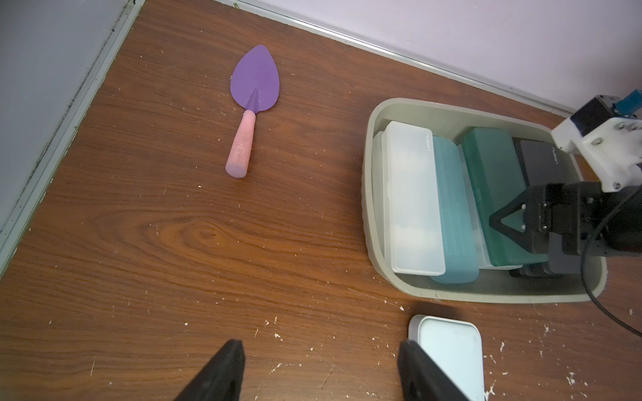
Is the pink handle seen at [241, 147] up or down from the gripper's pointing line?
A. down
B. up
B
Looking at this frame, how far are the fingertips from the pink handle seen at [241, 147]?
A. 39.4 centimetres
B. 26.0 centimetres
B
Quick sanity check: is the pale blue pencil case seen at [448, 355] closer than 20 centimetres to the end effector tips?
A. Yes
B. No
B
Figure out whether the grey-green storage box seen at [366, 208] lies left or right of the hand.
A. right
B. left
A
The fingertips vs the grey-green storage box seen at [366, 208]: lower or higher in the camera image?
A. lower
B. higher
A
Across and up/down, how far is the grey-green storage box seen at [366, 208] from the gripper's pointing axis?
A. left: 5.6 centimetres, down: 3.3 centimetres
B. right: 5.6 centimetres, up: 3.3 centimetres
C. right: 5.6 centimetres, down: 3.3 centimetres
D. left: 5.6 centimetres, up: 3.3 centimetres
C
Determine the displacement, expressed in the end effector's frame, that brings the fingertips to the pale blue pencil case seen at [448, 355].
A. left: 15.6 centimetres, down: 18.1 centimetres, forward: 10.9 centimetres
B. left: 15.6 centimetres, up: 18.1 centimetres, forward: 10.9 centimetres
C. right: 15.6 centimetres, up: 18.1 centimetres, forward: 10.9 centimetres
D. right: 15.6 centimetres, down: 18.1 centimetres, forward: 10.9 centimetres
D
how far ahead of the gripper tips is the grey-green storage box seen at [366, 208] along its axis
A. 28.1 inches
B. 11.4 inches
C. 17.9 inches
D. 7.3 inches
D
